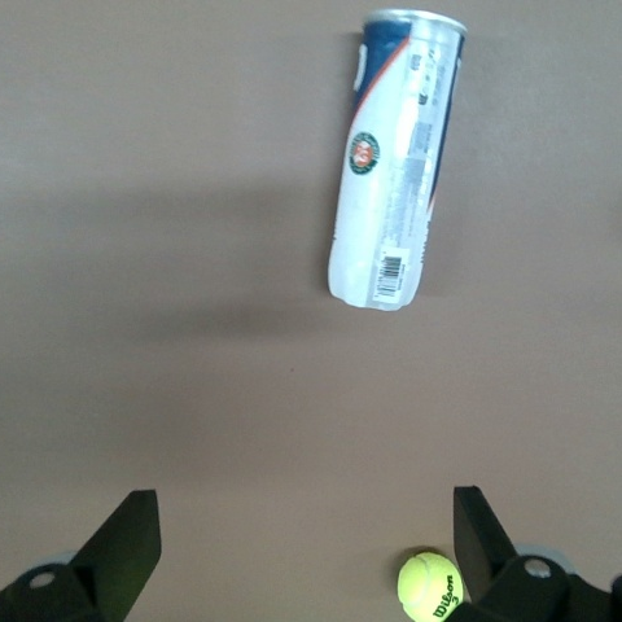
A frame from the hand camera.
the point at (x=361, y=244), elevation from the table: 6.8 cm.
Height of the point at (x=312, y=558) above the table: 0.0 cm.
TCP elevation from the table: 30.3 cm.
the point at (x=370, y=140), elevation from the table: 6.8 cm.
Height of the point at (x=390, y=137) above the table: 7.2 cm.
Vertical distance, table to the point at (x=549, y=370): 0.0 cm.
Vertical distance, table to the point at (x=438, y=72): 6.8 cm.
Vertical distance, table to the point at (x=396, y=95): 7.2 cm.
